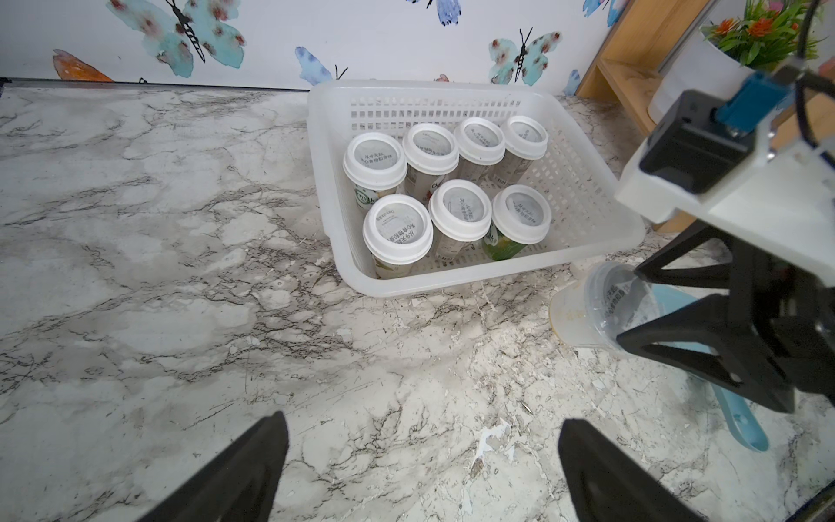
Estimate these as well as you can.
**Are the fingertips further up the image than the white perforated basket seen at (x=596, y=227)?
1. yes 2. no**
2. no

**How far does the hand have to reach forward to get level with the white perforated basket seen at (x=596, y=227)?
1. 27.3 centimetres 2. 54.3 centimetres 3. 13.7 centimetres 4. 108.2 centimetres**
1. 27.3 centimetres

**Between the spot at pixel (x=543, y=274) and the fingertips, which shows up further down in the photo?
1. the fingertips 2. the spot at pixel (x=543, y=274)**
1. the fingertips

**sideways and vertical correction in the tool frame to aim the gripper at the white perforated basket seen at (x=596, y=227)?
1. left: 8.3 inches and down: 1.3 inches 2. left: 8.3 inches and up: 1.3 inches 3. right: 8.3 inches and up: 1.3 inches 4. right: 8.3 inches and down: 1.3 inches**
4. right: 8.3 inches and down: 1.3 inches

